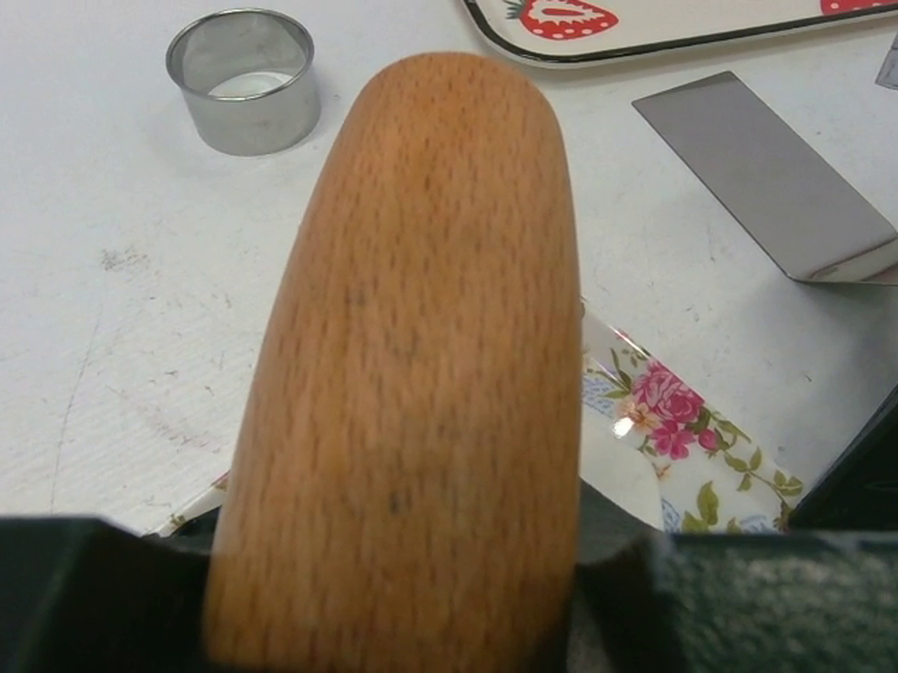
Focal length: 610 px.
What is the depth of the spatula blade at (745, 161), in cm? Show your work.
Real span ≈ 15.6 cm
Edges: (666, 91), (885, 285)
Span in pixels = √((885 − 666)² + (285 − 91)²) = 293 px
Distance from the camera = focal length × real span / span in pixels = 610 × 15.6 / 293 = 32.5 cm
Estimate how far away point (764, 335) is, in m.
0.268
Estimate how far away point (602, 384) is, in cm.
25.2
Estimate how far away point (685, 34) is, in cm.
36.7
